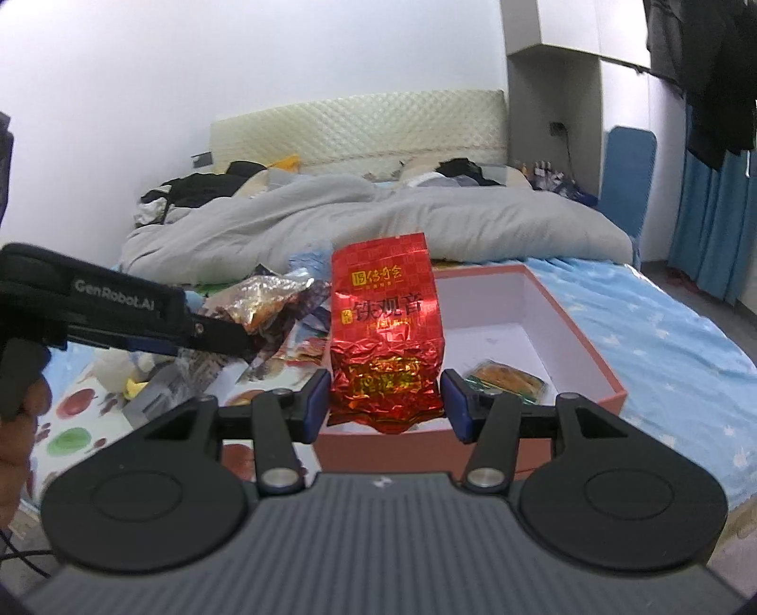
If the creased red tea pouch started tipping sideways toward the flat packet at (x=509, y=379), which side of the creased red tea pouch, right or left as the camera sees it, would need a brace?
right
If the flat packet at (x=509, y=379) were shoved straight away from the creased red tea pouch, which way would it slide in the camera's view, left or right?
right
